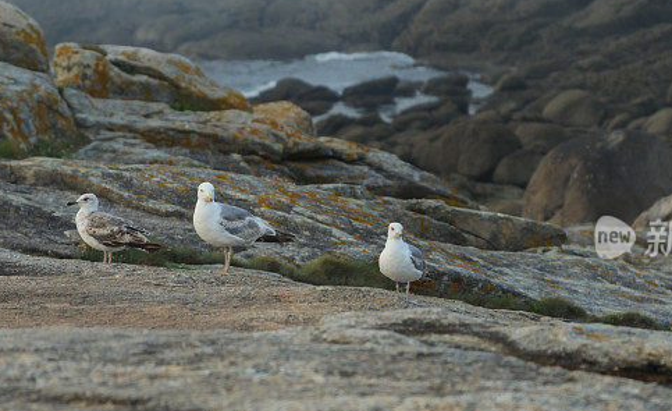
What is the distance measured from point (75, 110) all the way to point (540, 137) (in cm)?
4149

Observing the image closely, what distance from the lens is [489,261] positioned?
58.9 ft

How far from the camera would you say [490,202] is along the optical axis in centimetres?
5155

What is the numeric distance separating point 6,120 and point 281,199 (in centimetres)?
940

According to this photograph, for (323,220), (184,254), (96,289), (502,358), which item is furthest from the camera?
(323,220)

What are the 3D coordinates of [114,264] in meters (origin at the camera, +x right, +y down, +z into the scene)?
(-3.28, 0.87, 12.23)

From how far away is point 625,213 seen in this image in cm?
3679

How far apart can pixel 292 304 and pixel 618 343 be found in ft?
12.6

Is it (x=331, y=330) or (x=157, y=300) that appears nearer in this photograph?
(x=331, y=330)

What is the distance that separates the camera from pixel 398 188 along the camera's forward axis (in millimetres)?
26142

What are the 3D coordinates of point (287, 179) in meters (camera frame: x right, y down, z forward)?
(-1.47, -0.79, 25.01)

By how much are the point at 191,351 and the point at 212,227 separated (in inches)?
245

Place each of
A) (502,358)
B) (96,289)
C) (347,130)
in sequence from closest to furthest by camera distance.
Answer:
(502,358)
(96,289)
(347,130)

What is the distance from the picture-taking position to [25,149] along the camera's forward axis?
74.7 ft

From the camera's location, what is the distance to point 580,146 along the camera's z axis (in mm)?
39180

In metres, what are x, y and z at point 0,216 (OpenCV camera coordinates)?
(-6.19, 0.21, 15.29)

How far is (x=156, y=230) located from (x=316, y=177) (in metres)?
9.99

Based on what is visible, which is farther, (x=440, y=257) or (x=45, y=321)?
(x=440, y=257)

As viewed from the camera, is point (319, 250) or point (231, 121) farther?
point (231, 121)

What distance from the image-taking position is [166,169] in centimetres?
1963

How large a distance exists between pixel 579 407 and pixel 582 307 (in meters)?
10.7

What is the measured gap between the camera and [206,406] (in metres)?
5.56

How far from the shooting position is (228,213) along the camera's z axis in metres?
12.9
